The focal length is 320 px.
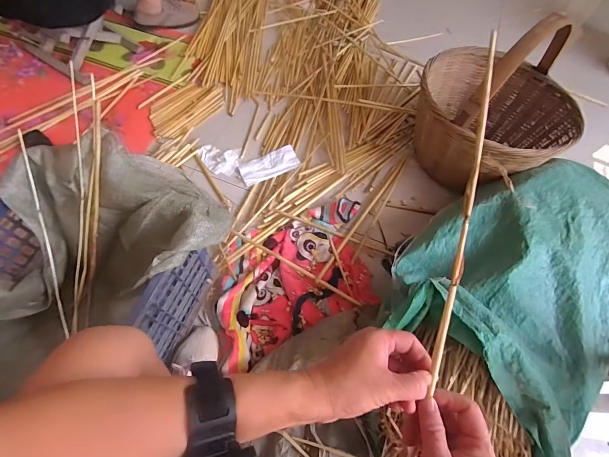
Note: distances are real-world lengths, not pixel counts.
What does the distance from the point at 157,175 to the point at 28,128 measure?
682 millimetres

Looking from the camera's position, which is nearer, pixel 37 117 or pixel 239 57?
pixel 37 117

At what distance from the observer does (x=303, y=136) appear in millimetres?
1045

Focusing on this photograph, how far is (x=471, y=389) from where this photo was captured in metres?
0.534

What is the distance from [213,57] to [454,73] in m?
0.824

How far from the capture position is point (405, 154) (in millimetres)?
1053

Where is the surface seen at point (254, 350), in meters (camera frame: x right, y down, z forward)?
(-0.114, 0.278, 0.734)

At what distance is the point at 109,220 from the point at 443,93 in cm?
105.4

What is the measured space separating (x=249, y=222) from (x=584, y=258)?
0.765m

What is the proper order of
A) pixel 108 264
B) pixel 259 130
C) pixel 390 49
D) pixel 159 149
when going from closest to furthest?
pixel 108 264 → pixel 159 149 → pixel 259 130 → pixel 390 49

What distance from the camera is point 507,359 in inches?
19.80

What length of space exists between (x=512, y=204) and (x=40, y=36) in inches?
60.82

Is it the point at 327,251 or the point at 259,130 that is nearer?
the point at 327,251

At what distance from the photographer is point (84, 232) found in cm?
57.8

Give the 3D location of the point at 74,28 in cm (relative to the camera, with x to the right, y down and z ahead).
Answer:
(-71.3, -62.1, 99.9)

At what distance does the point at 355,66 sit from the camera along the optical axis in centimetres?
119.3

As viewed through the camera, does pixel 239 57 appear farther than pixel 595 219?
Yes

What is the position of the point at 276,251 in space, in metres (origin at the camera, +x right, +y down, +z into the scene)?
(-0.075, 0.060, 0.843)

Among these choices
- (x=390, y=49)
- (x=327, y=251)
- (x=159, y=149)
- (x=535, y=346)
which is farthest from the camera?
(x=390, y=49)

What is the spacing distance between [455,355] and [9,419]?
0.583 metres

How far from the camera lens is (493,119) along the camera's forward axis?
1.086 meters

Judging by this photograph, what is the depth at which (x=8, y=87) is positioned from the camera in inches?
40.55

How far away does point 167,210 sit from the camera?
0.553 meters
